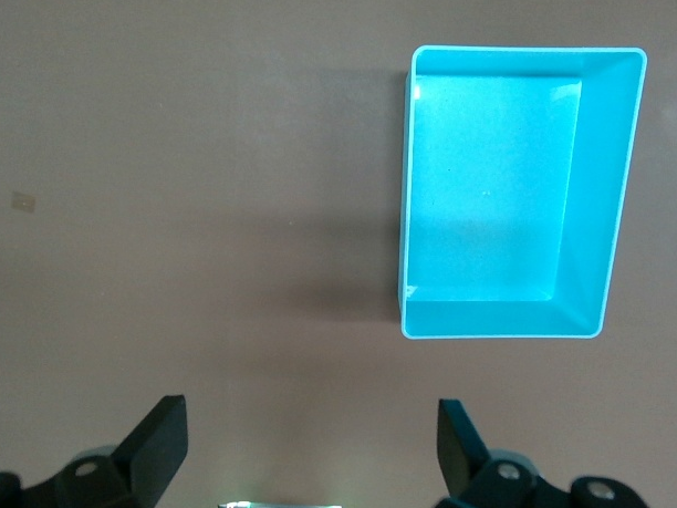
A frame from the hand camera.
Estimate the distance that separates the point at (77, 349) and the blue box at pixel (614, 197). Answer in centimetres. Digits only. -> 73.1
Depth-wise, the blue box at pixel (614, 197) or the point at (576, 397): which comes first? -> blue box at pixel (614, 197)
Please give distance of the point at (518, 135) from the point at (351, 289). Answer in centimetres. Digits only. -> 29.9
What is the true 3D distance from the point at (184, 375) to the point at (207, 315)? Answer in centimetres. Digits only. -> 10.2
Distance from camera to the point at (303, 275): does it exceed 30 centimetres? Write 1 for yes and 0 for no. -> 1
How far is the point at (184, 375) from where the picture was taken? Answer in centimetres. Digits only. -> 62.7
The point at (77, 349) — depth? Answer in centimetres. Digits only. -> 61.7
